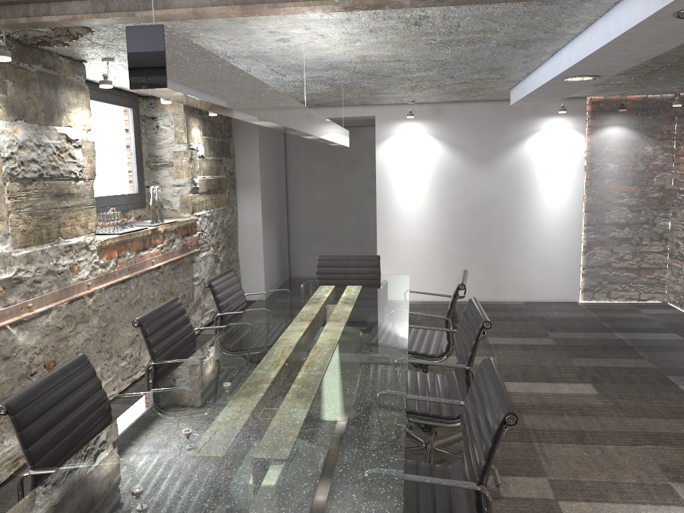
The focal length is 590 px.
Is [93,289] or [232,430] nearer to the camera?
[232,430]

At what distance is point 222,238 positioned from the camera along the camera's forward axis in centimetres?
612

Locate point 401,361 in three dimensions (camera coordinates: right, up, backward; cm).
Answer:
(24, -42, -237)

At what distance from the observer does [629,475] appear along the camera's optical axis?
2.82 metres

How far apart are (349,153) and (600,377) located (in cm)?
460

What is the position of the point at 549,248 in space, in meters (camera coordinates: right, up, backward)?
(2.22, 0.09, -6.35)

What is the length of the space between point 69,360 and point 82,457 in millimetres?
539

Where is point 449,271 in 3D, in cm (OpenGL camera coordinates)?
(119, -17, -651)

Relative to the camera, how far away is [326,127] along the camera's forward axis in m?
3.10

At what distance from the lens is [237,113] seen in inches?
63.1

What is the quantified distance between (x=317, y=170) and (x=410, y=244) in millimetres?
2011

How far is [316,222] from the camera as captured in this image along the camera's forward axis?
7.99 metres

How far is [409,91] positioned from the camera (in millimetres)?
5335

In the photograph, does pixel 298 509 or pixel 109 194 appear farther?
pixel 109 194

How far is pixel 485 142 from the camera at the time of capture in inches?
247

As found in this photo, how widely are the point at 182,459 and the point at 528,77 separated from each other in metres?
3.97

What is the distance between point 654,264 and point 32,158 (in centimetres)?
418

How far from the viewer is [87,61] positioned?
3559 mm

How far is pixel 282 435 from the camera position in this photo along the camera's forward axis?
5.67ft

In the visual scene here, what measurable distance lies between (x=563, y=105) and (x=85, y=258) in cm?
467

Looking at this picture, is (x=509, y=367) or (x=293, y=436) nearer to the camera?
(x=293, y=436)

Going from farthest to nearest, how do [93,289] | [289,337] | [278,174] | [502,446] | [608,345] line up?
[278,174], [608,345], [93,289], [502,446], [289,337]

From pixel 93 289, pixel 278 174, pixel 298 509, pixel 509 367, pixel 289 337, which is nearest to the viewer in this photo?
pixel 298 509
